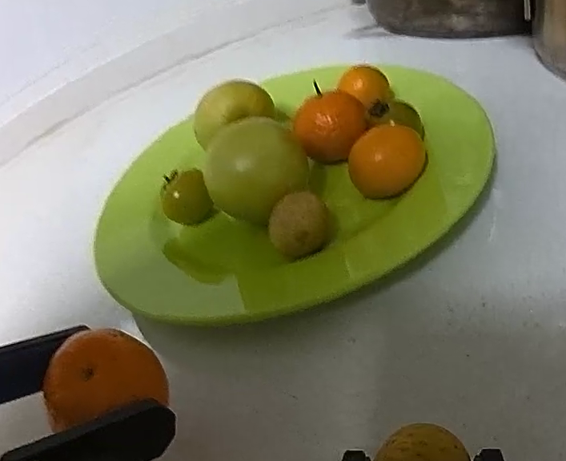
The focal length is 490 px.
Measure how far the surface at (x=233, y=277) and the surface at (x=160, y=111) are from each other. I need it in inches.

~10.6 inches

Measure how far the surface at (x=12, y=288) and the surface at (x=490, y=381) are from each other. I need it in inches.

~11.8 inches

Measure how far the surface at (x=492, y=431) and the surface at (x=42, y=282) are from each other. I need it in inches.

~10.7 inches

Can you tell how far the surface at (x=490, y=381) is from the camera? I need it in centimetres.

~14.9 centimetres

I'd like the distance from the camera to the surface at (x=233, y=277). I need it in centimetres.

~21.1 centimetres

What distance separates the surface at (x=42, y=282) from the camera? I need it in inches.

~11.4 inches

